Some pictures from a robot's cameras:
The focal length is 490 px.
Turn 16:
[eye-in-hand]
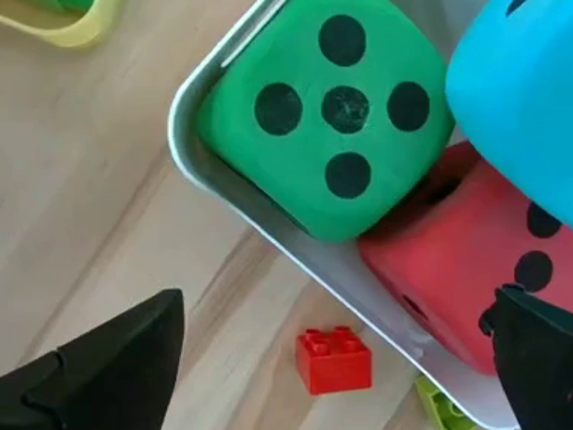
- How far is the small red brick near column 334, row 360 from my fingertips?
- 13.7cm
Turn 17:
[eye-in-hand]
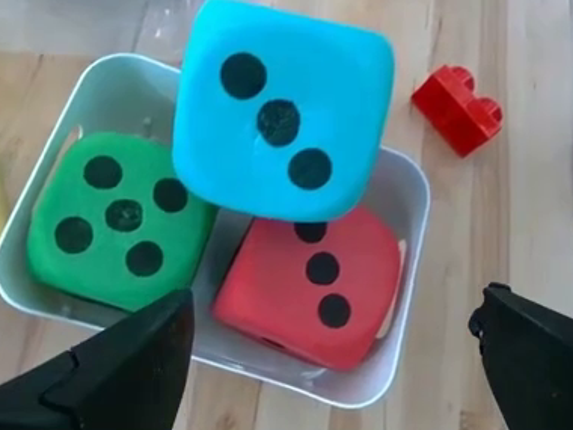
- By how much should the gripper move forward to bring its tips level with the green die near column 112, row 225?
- 11.9cm
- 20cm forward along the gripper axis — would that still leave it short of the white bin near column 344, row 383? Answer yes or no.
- no
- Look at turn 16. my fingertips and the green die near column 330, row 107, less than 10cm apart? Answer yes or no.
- yes
